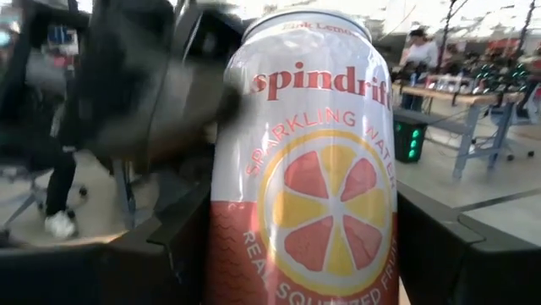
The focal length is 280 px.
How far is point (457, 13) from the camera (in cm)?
302.5
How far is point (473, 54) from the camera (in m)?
3.138
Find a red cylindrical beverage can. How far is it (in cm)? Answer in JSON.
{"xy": [303, 238], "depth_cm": 7.3}
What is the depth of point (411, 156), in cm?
312.3
